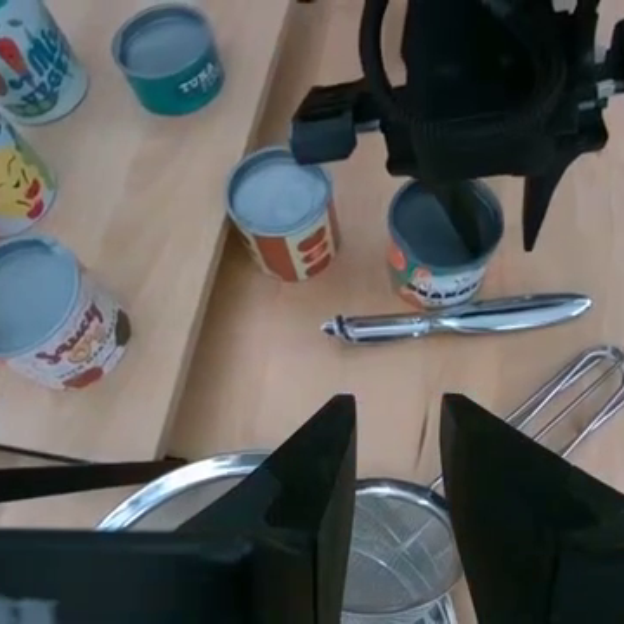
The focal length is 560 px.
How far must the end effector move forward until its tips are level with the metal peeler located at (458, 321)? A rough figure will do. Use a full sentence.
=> Moving straight along its axis, the tool tip reaches the level of the metal peeler located at (458, 321) after 9 inches.
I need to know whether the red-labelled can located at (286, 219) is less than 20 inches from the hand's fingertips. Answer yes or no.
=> Yes.
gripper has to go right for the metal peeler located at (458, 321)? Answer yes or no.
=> Yes.
